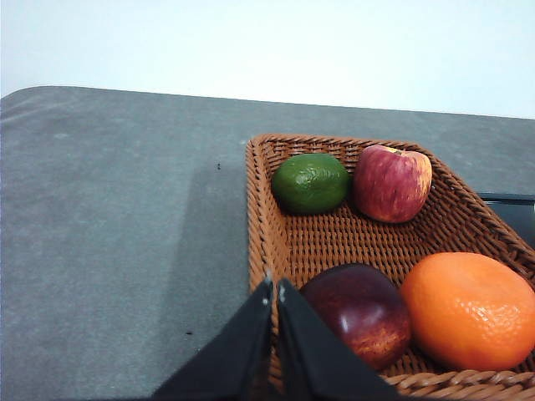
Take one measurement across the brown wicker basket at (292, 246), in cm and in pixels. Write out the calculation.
Actual size ≈ 19.7 cm
Opposite edges: (247, 211), (489, 208)
Apparent size = √((489 − 247)² + (211 − 208)²) = 242 px
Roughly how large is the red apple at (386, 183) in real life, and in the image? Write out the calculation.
Actual size ≈ 6.6 cm
Opposite edges: (354, 178), (428, 191)
Apparent size = √((428 − 354)² + (191 − 178)²) = 75 px
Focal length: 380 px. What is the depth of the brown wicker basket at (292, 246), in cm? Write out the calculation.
Distance from the camera = focal length × actual size ÷ apparent size = 380 × 19.7 ÷ 242 = 30.9 cm
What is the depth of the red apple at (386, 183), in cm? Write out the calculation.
Distance from the camera = focal length × actual size ÷ apparent size = 380 × 6.6 ÷ 75 = 33.4 cm
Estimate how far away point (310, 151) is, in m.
0.407
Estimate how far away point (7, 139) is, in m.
0.479
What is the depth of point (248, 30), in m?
0.659
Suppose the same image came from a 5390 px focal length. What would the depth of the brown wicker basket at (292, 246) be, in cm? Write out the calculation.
Distance from the camera = focal length × actual size ÷ apparent size = 5390 × 19.7 ÷ 242 = 438.8 cm
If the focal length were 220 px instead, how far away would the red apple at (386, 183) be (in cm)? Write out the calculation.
Distance from the camera = focal length × actual size ÷ apparent size = 220 × 6.6 ÷ 75 = 19.4 cm
